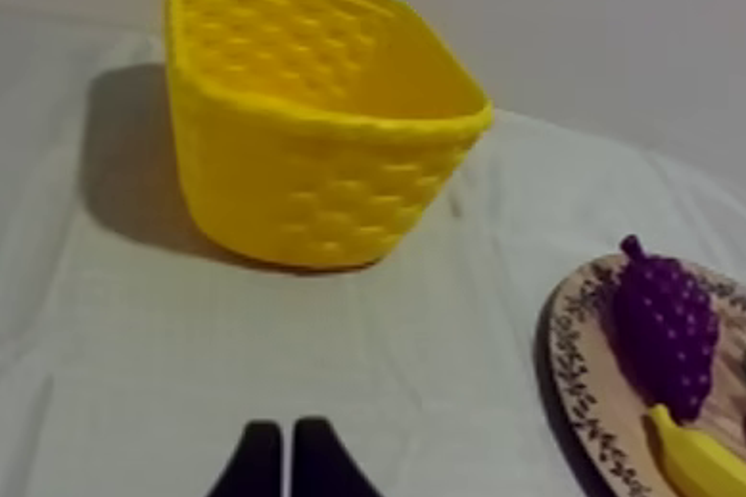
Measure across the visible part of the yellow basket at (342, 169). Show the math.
Actual span ≈ 17.8 cm
Edges: (173, 116), (489, 116)
Apparent span = 489 − 173 = 316 px
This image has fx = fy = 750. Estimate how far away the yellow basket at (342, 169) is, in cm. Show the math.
Distance from the camera = focal length × actual span / apparent span = 750 × 17.8 / 316 = 42.2 cm
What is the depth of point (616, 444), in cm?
38.1
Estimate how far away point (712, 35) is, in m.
0.636
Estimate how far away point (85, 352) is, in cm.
36.5
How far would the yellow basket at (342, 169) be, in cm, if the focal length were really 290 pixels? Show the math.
Distance from the camera = focal length × actual span / apparent span = 290 × 17.8 / 316 = 16.3 cm
